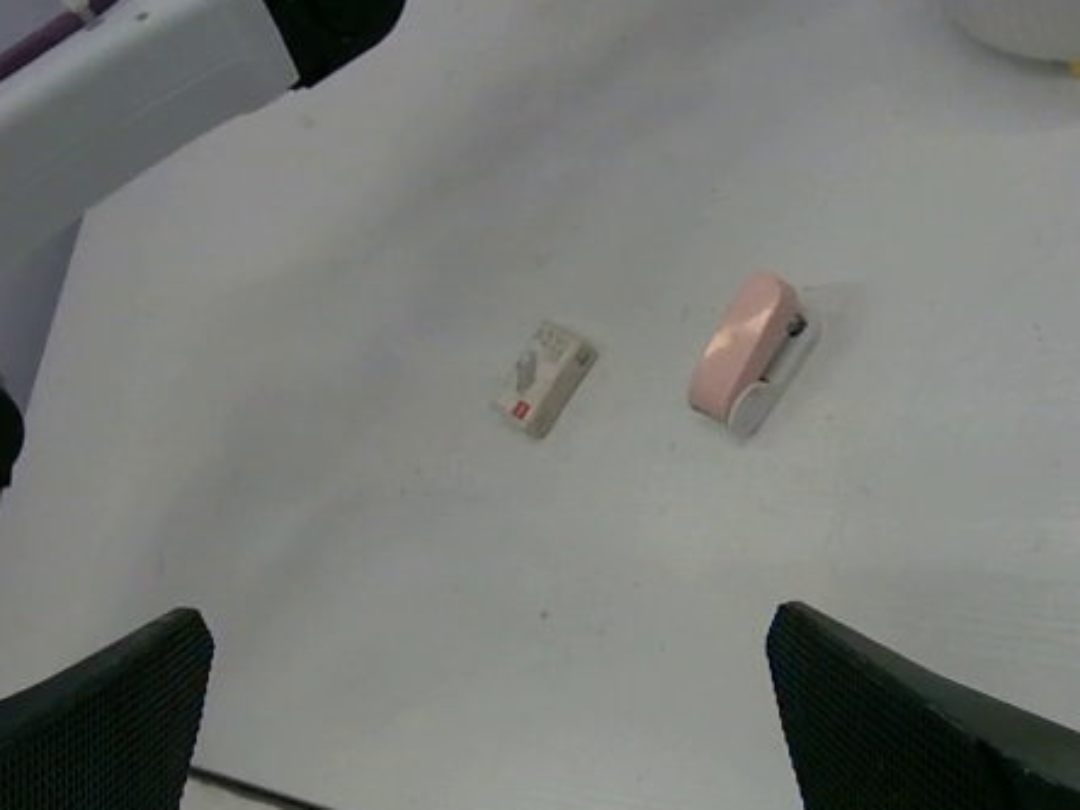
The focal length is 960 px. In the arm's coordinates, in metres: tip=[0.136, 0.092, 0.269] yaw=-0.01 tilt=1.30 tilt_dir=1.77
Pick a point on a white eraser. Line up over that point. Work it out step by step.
White eraser: pixel (556, 362)
Spot straight below the gripper: (925, 742)
Gap right in the image ≈ -0.144 m
Gap up in the image ≈ 0.192 m
Image right, in the arm's axes = (cos(yaw), sin(yaw)) = (cos(-0.01), sin(-0.01)) = (1.000, -0.010)
Image up, in the arm's axes = (-sin(yaw), cos(yaw)) = (0.010, 1.000)
Move = gap right × image right + gap up × image up = -0.144 × (1.000, -0.010) + 0.192 × (0.010, 1.000) = (-0.142, 0.193) m
New position = tip + move = (0.136, 0.092) + (-0.142, 0.193) = (-0.006, 0.285) m
Length of the move = √((-0.142)² + 0.193²) = 0.240 m
Already lined up (within 0.02 m)? 0.240 ≥ 0.02, so no
